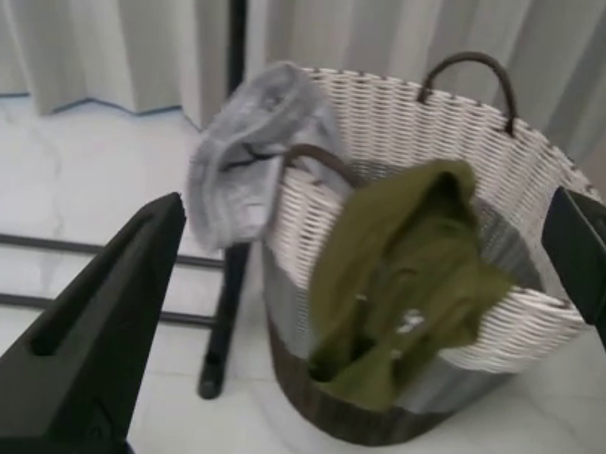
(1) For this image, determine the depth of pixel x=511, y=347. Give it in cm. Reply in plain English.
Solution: In camera coordinates, pixel x=511, y=347 has a depth of 47.3 cm.
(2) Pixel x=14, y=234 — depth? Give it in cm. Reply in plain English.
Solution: The distance from the camera to pixel x=14, y=234 is 101.8 cm.
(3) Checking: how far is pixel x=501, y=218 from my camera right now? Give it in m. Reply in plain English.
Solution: The estimated depth of pixel x=501, y=218 from the camera is 0.695 m.
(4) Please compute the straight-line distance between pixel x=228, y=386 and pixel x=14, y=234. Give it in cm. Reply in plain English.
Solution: The actual distance between pixel x=228, y=386 and pixel x=14, y=234 is close to 57.3 cm.
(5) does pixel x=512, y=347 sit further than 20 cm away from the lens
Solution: Yes
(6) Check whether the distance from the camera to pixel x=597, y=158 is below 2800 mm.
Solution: Yes
